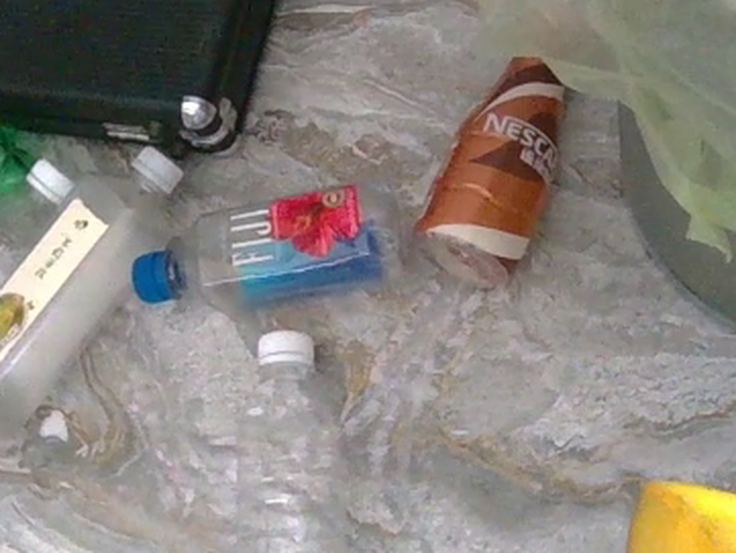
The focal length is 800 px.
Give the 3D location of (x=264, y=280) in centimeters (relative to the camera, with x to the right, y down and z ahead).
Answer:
(-5.8, 0.2, 43.9)

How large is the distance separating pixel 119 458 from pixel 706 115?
0.412 metres

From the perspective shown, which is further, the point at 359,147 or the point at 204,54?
the point at 359,147

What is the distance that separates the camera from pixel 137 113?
1.549 feet

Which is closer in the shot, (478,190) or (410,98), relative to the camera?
(478,190)

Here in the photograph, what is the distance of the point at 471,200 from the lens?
408mm

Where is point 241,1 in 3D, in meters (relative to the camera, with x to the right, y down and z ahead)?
(-0.079, -0.173, 0.484)

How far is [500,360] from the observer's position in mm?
448

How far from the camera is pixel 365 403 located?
0.458m

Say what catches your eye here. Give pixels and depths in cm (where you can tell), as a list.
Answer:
- brown bottle (492, 172): 41.2 cm
- ribbed clear bottle (288, 492)

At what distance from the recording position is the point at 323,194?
0.439 meters

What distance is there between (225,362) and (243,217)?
95 mm

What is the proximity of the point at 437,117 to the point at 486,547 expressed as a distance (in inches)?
9.74

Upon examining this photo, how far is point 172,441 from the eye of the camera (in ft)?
1.566

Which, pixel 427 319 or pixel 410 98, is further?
pixel 410 98

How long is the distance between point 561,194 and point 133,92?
10.30 inches

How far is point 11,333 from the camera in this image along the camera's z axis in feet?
1.490

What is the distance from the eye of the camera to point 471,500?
43.3cm
